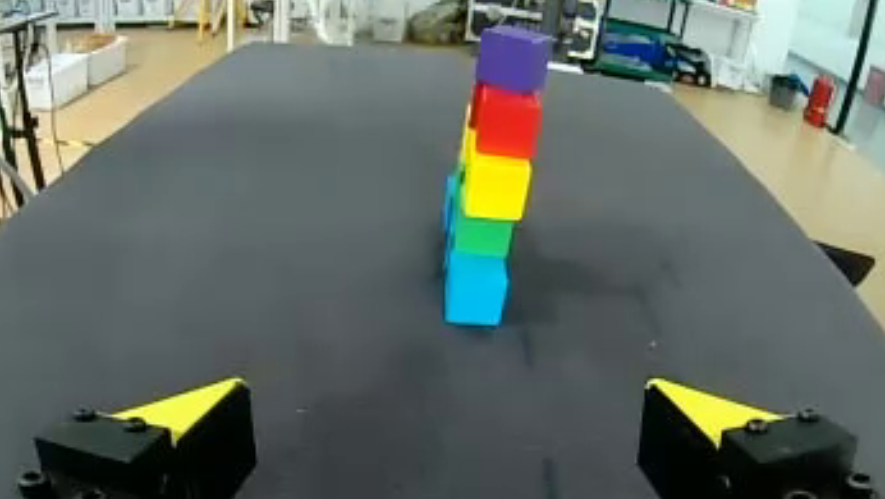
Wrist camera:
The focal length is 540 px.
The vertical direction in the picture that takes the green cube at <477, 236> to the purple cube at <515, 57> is up.
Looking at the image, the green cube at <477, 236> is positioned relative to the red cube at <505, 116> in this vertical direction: down.
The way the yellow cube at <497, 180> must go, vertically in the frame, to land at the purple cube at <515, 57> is up.
